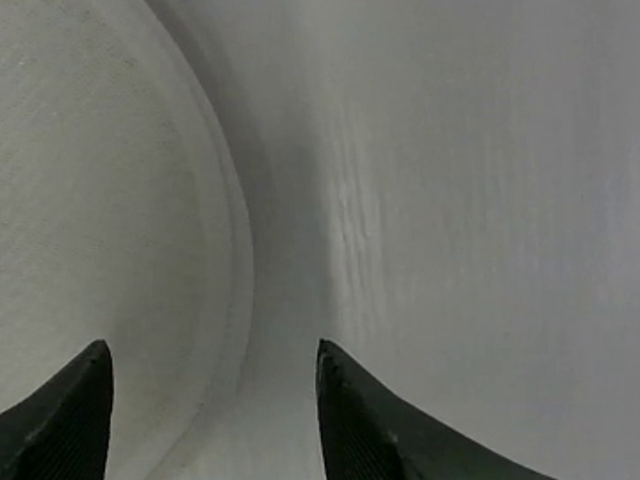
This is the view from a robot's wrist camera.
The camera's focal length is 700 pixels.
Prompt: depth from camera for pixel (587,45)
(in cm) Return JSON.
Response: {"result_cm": 15.5}

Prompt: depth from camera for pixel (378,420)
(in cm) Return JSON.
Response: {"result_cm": 10.2}

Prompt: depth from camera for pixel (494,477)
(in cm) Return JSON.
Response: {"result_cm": 8.2}

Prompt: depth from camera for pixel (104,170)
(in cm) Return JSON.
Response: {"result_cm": 14.3}

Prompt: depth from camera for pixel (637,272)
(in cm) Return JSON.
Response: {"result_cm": 16.8}

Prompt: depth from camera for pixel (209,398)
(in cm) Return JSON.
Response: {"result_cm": 15.8}

